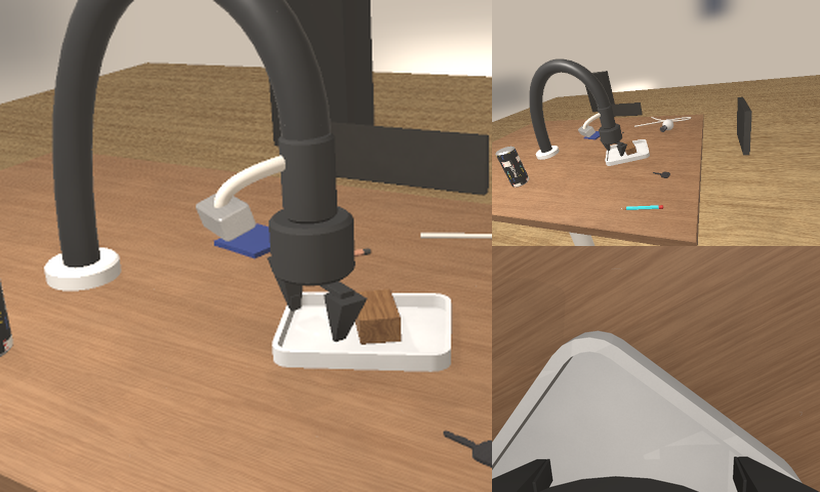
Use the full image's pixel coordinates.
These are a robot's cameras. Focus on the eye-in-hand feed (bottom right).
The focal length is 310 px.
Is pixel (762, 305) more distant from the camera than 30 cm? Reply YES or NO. NO
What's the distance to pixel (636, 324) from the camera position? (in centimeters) It's about 13.1 cm away.
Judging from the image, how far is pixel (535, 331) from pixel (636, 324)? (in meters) Roughly 0.044 m.
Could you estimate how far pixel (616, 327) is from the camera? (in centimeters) Roughly 13.2 cm.
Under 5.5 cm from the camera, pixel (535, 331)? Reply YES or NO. NO
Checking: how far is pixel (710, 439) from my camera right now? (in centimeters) Depth: 14.2 cm.
